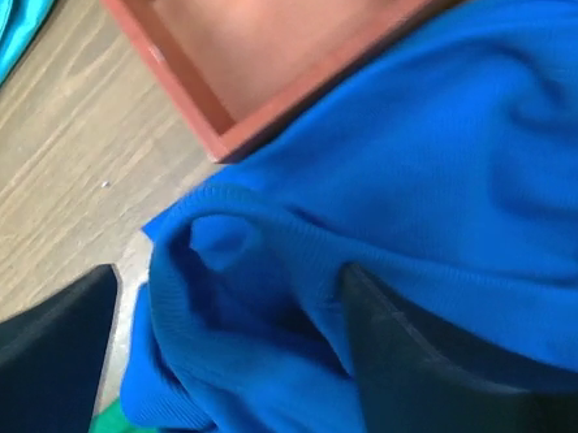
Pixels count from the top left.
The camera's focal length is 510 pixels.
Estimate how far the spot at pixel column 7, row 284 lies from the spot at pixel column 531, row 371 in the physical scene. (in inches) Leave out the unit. 10.4
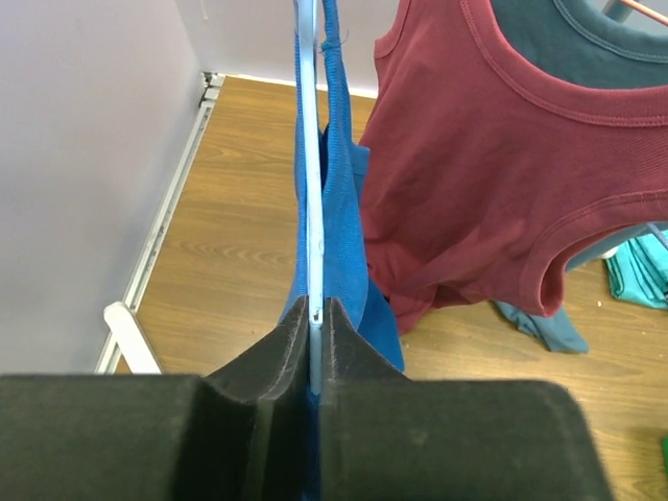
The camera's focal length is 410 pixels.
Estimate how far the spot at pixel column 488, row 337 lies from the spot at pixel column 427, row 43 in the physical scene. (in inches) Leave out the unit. 14.8
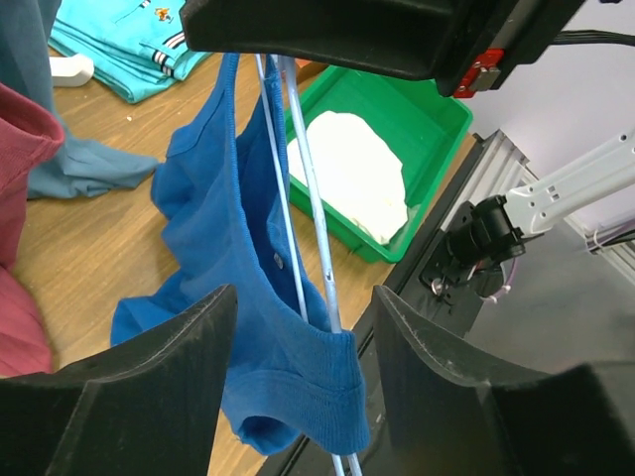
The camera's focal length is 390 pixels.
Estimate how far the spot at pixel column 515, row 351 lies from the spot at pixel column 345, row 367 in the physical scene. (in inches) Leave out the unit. 22.9
